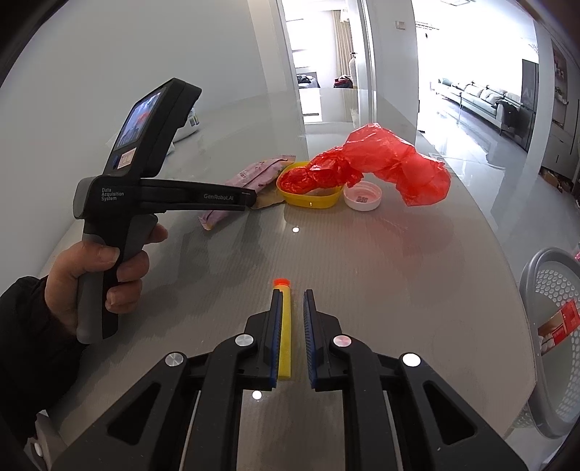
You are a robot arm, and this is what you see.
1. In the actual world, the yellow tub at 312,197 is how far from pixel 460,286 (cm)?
My estimate is 15.9 cm.
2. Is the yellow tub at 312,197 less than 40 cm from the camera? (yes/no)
Yes
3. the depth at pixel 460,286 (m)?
Roughly 0.139 m from the viewpoint.
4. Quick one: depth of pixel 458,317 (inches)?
Looks like 4.9 in.
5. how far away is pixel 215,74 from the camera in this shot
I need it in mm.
That's 1340 mm.
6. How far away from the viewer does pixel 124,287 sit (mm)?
It's roughly 137 mm from the lens.
